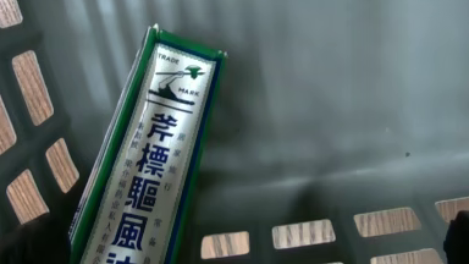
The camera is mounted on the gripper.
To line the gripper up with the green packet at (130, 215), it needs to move 4cm left.
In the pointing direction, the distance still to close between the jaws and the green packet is 2cm.
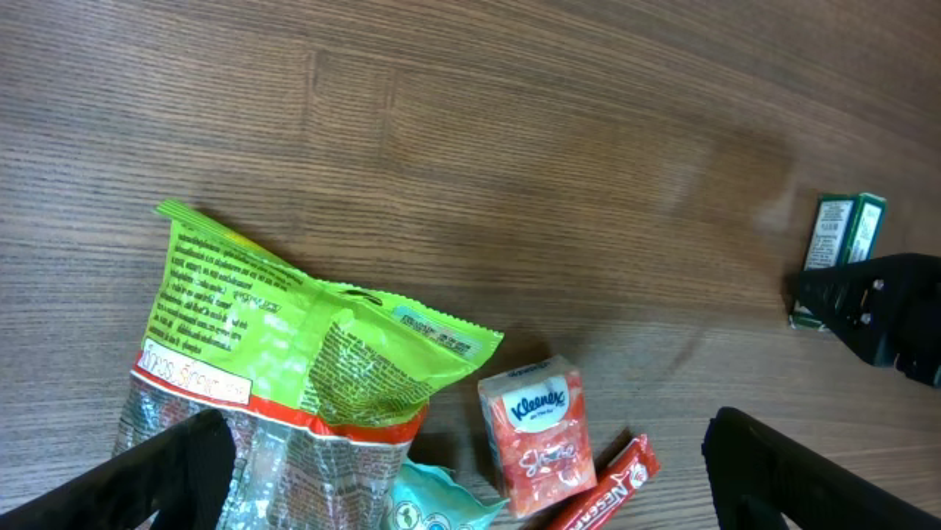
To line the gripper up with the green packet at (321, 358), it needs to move 6cm left.
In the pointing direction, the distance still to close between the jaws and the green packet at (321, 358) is 8cm.
